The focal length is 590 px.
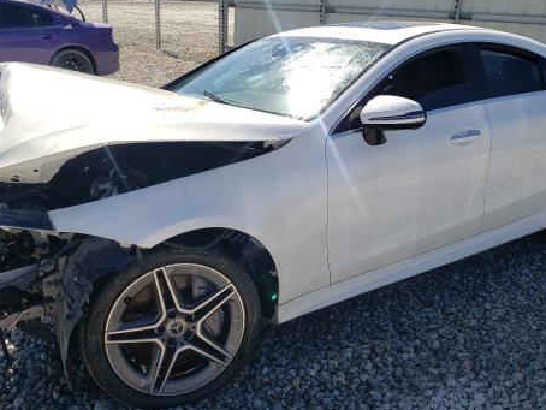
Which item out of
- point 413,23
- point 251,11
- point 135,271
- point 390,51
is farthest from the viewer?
point 251,11

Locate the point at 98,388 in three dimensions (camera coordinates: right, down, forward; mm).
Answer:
(-793, 835, 2748)

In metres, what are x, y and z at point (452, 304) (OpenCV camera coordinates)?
(1.08, 0.60, 3.52)

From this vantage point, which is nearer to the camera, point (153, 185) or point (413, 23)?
point (153, 185)

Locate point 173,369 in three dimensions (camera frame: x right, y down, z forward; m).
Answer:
(-0.45, 0.75, 2.73)

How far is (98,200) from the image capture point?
7.99 ft

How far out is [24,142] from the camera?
8.09 feet

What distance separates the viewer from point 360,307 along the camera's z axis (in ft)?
11.4

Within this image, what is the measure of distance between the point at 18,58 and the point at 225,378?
756 centimetres

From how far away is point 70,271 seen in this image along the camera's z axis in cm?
246

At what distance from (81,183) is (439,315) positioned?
2.10 metres

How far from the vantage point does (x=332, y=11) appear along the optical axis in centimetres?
1174

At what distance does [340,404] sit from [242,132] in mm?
1310

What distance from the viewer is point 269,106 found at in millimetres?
3095

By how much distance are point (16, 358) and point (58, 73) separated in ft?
5.44

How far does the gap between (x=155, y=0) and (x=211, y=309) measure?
529 inches

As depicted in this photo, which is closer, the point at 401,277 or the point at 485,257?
the point at 401,277

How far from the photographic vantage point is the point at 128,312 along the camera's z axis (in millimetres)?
2573

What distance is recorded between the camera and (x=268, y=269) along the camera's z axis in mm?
2779

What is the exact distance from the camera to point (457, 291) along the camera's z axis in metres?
3.67

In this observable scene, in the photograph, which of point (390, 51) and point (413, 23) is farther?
point (413, 23)

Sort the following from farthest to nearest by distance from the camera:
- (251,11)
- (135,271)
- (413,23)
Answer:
(251,11), (413,23), (135,271)

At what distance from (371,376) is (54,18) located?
8195mm
